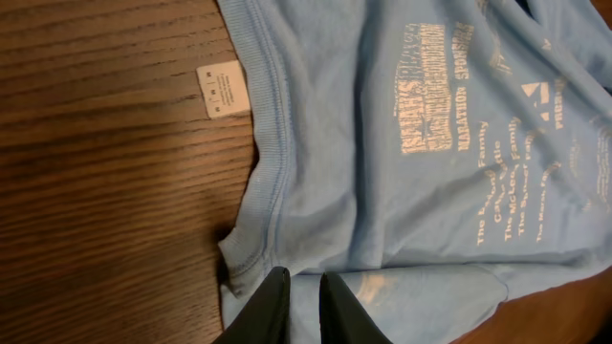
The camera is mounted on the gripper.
sideways move needed to align with the blue fabric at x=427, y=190?
Answer: right 0.089 metres
Where do I need to move, side to side and up and down, to be pointing at the white tag?
Answer: left 0.043 metres, then up 0.046 metres
Would the gripper still be short of the white tag after advancing 0.06 metres in the direction it points? Return a boolean.
Answer: true
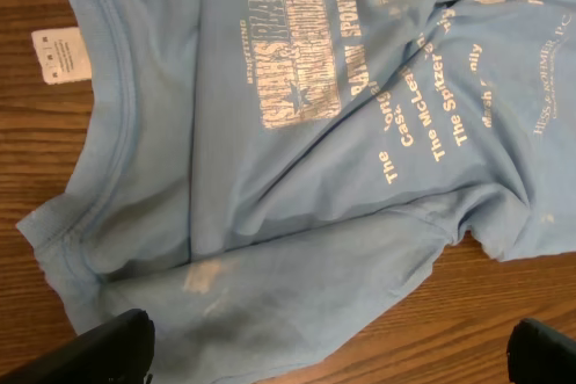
sideways move needed to align with the T-shirt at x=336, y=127?
Answer: right 0.002 metres
Where do I need to move, side to side and up and down, to be pointing at the white tag?
Answer: left 0.142 metres, then up 0.060 metres
Would the gripper still be short of the white tag after advancing 0.3 metres in the direction it points? Return a boolean.
Answer: false
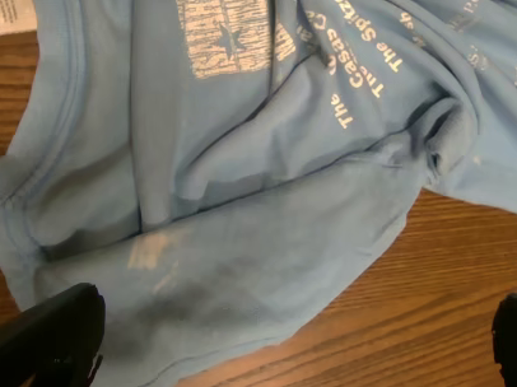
sideways move needed to align with the T-shirt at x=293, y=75?
Answer: left 0.005 metres
Would the gripper still be short of the T-shirt after advancing 0.3 metres in the direction it points? Return a boolean.
Answer: false
